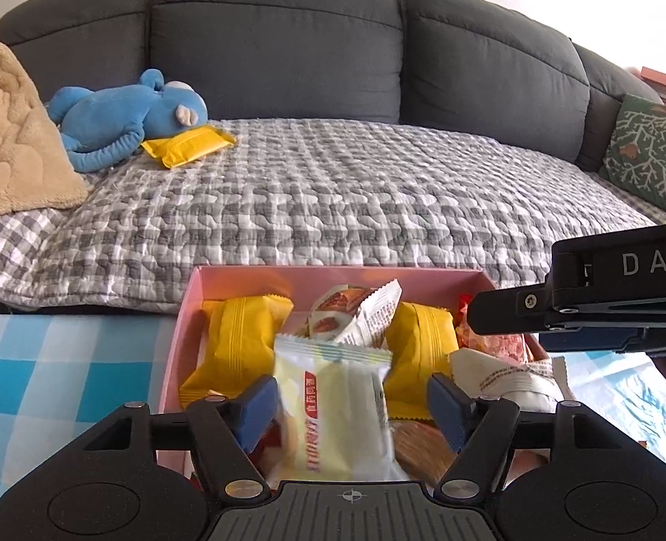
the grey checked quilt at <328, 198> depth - 362 mm
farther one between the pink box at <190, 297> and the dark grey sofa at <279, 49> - the dark grey sofa
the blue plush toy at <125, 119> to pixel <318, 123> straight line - 357 mm
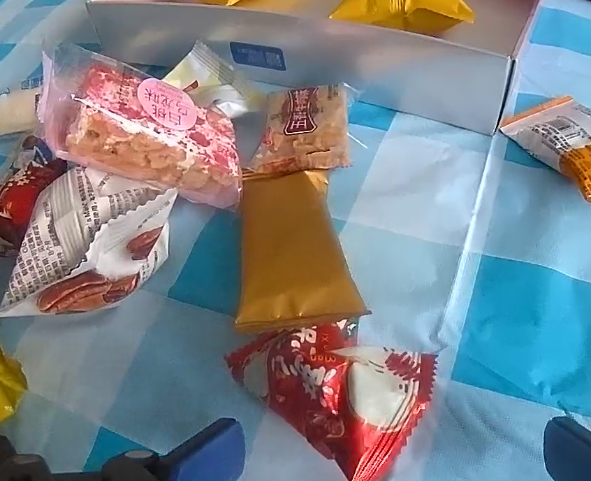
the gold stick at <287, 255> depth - 176 mm
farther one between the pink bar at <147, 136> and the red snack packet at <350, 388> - the pink bar
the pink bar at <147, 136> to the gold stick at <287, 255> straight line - 68 mm
